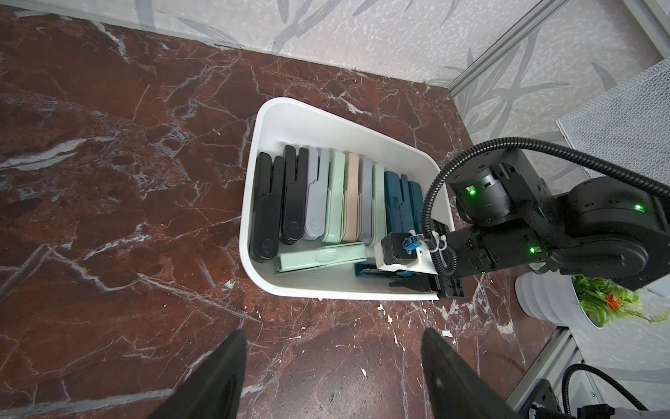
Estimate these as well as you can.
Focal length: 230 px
fingertips to the white storage box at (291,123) (m): 0.324
